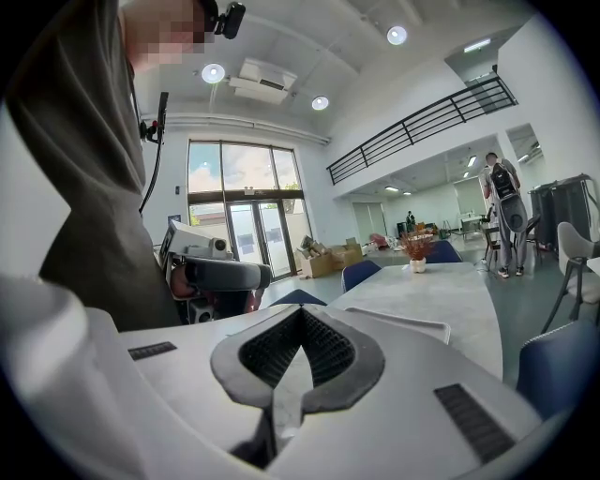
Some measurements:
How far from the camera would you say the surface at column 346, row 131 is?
4.23 meters.

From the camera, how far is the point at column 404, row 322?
0.36 meters.

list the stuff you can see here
Gripper jaws, a white table with a potted plant, blue chairs, cardboard boxes, glass doors, ceiling lights, a black railing and a couple of people.

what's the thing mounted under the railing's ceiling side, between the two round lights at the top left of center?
a ceiling air conditioning unit

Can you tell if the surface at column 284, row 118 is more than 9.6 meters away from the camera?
No.

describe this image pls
A fisheye view over a gripper's dark jaws shows a bright, high-ceilinged room with a white table, chairs, glass doors and a person standing close on the left.

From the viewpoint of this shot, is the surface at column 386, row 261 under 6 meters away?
Yes.

